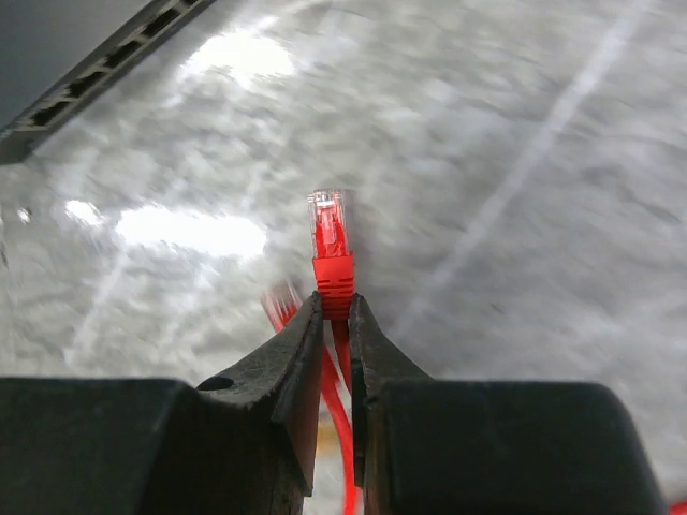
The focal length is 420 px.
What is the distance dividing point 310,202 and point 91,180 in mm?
76

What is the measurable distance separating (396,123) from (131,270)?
4.30 inches

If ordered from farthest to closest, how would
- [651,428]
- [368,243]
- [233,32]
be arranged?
[651,428] > [368,243] > [233,32]

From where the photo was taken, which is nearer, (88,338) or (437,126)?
(437,126)

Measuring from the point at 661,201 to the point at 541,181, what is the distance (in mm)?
45

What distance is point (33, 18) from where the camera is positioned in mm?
108

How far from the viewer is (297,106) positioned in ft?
0.452

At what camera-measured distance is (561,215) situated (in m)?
0.150

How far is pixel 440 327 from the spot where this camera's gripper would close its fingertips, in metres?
0.043

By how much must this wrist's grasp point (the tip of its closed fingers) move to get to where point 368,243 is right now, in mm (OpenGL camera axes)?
(11, 23, -3)

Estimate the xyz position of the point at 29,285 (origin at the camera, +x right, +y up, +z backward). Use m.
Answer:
(-0.121, -0.011, -0.157)

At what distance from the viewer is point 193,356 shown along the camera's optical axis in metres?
0.167

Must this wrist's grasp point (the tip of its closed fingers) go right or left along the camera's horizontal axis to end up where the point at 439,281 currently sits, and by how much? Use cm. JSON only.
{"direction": "right", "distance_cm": 3.8}

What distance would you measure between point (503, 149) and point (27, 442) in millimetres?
143

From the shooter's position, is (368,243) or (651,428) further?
(651,428)

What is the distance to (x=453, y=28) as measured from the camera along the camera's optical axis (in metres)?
0.131

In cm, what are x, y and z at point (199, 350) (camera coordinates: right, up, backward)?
(-6.0, -3.7, -16.5)

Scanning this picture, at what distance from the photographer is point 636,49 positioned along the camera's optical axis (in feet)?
0.437

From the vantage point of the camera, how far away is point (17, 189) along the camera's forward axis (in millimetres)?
145

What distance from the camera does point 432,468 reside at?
0.030 meters

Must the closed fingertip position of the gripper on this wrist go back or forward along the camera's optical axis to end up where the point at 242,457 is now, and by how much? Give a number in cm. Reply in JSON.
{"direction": "back", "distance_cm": 10.4}

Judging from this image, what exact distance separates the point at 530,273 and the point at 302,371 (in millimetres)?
106

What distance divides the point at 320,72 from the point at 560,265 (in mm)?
109

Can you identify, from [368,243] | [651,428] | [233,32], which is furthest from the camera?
[651,428]

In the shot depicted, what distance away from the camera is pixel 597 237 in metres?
0.152

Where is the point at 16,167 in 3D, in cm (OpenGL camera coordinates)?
(-11.5, 3.0, -14.3)

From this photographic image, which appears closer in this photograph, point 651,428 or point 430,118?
point 430,118
